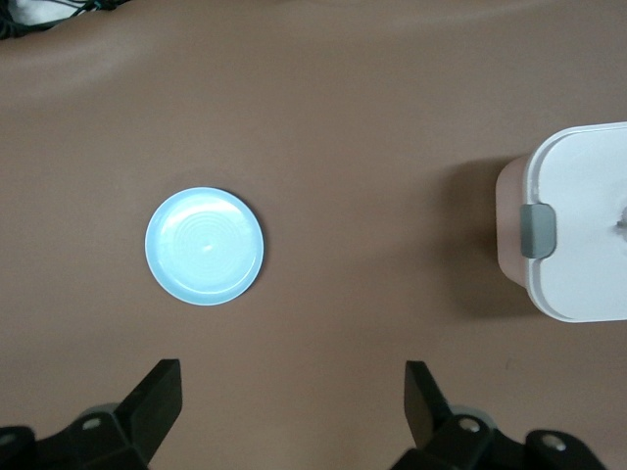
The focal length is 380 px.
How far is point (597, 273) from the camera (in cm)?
45.4
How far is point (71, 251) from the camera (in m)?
0.614
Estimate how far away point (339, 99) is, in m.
0.584
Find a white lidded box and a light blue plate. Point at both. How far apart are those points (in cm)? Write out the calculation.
White lidded box: pixel (578, 236), depth ≈ 44.9 cm
Light blue plate: pixel (204, 246), depth ≈ 60.3 cm
Difference in the image plane ≈ 49.1 cm
Depth difference = 60.3 - 44.9 = 15.4 cm
Straight-line distance = sqrt(difference in the image plane^2 + depth difference^2) = sqrt(49.1^2 + 15.4^2) = 51.5 cm
